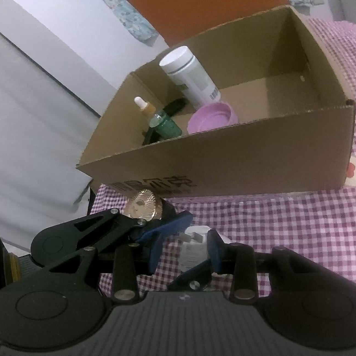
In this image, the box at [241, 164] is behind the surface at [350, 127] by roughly 7.1 centimeters.
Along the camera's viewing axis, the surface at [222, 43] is 24.6 centimeters out.
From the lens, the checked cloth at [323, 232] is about 14.0 centimeters away.
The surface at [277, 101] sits 23.9 centimeters from the camera.
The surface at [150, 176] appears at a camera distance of 21.8 centimeters.
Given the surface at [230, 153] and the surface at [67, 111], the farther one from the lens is the surface at [67, 111].
